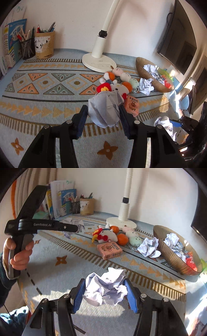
The range from the camera to the surface at (109,135) is 15 centimeters.
The surface at (101,136) has a depth from the camera of 14 centimeters.
The crumpled paper ball near (105,108) is at a depth of 10 centimeters.
